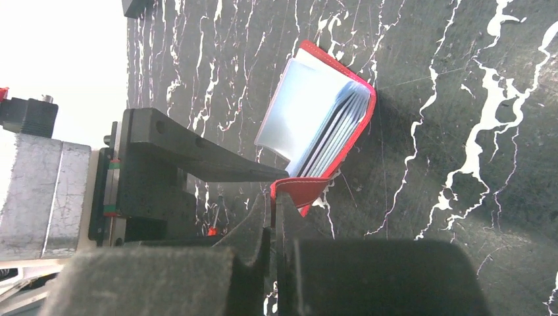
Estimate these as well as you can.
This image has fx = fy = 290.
In the depth comparison of pixel (78, 110) and pixel (212, 155), the closer one is pixel (212, 155).
Pixel (472, 69) lies at roughly 16.8cm from the camera.
Of pixel (453, 291) and pixel (152, 143), the camera is closer to pixel (453, 291).
Taking depth into account, pixel (453, 291) and pixel (152, 143) are 15.9cm apart.
The distance from the camera to pixel (486, 161) is 16.8cm.
